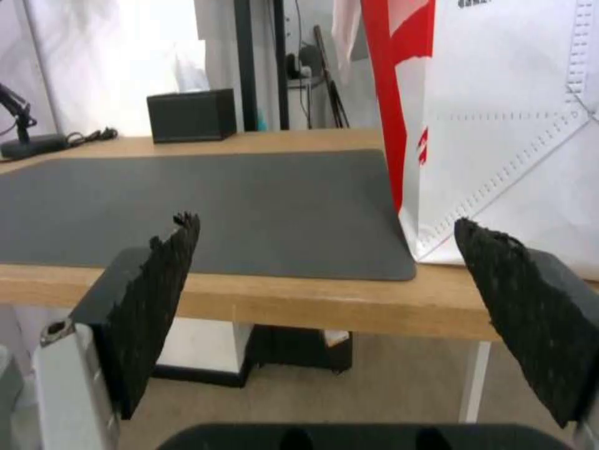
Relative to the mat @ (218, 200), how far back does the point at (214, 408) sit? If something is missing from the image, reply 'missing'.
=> Approximately 0.718 metres
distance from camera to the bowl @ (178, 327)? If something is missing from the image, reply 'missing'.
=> missing
